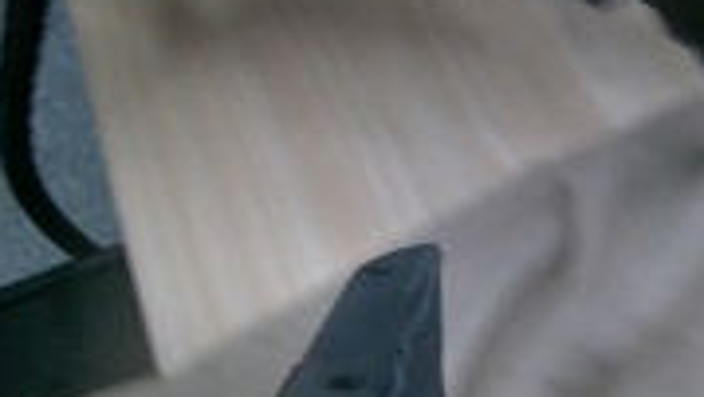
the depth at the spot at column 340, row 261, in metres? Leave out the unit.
0.190
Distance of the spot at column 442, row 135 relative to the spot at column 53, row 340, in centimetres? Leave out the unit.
22.7
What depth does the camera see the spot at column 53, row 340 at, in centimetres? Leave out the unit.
36.9
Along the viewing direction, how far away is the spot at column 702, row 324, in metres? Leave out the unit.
0.159
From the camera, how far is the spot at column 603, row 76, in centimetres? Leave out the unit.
20.0
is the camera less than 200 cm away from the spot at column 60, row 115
Yes.
